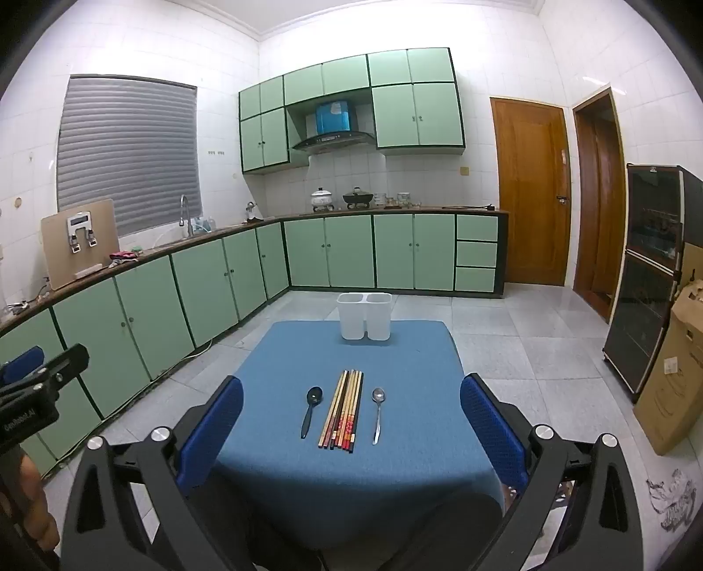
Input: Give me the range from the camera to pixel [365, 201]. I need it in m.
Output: 2.572 m
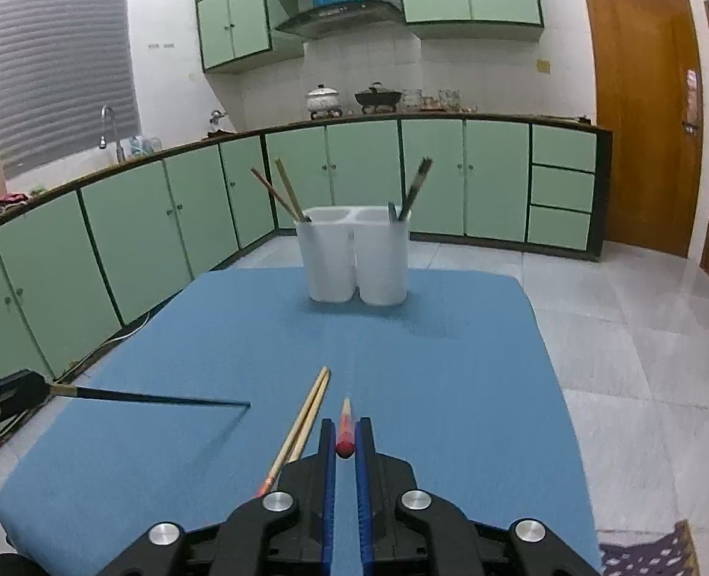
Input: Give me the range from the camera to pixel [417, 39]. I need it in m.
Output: 2.134 m
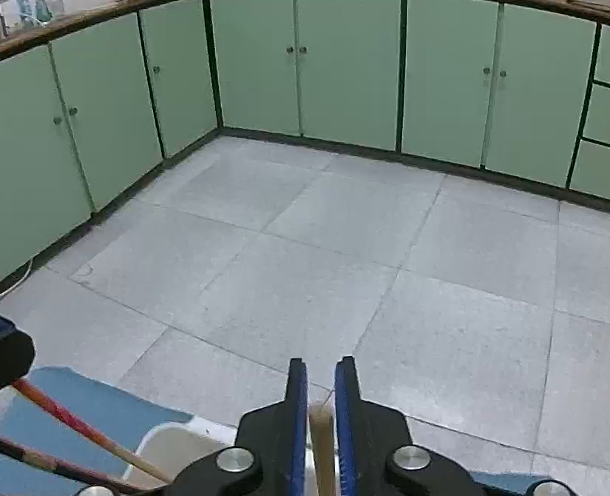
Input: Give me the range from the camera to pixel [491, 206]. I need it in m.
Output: 1.648 m
